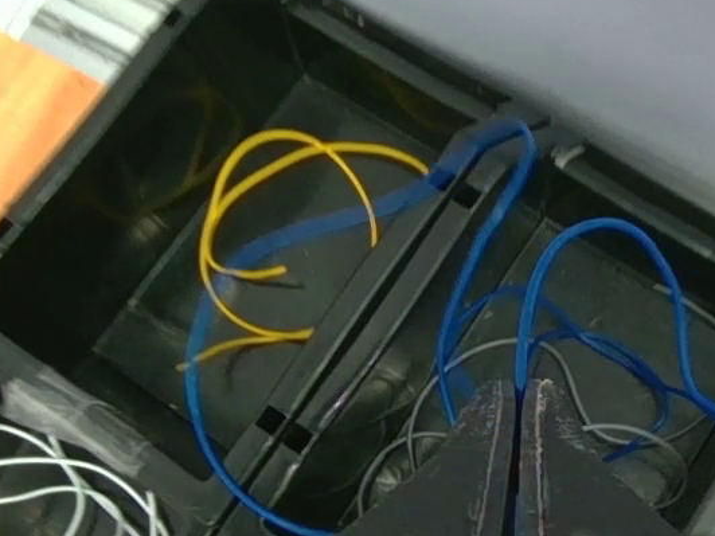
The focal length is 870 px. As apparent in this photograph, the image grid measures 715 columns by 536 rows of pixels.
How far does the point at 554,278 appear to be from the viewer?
32.9 cm

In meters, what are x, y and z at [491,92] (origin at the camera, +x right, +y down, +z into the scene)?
(0.051, -0.066, 0.322)

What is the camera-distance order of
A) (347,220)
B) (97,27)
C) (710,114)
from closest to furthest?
(710,114)
(347,220)
(97,27)

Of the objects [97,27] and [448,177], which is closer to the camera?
[448,177]

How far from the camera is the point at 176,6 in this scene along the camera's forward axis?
312 mm

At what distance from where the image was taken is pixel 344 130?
0.369 metres

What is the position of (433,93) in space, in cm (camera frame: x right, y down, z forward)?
(2.9, -6.4, 32.1)

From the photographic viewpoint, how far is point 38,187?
30.3 centimetres

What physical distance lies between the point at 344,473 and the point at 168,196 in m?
0.130

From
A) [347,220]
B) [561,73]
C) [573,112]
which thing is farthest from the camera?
[347,220]

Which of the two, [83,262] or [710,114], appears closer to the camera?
[710,114]

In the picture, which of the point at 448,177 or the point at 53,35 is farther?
the point at 53,35

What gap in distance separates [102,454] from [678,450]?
19.4 cm

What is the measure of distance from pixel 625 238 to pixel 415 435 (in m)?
0.107

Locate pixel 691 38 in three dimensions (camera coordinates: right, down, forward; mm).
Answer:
(92, -64, 230)

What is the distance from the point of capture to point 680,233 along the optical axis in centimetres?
28.6

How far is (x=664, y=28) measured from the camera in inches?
9.21

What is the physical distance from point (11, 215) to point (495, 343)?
0.557ft

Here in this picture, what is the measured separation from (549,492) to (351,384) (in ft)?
0.557

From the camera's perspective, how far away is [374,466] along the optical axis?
32.2 centimetres

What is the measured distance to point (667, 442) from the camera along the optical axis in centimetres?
30.3

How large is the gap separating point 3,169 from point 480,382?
22.7 cm

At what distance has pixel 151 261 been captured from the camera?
0.366 m
